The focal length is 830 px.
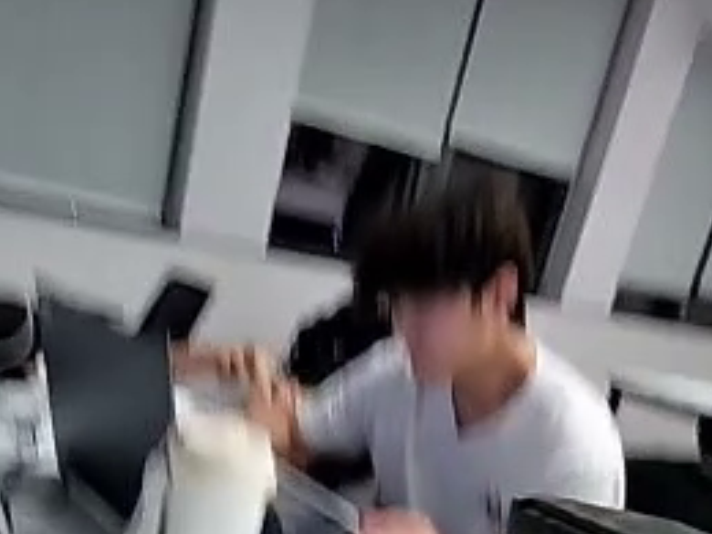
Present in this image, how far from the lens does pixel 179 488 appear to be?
1.951 ft

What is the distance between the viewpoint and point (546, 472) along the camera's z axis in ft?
3.321

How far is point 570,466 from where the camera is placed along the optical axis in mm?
1010

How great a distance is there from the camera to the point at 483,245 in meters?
1.021
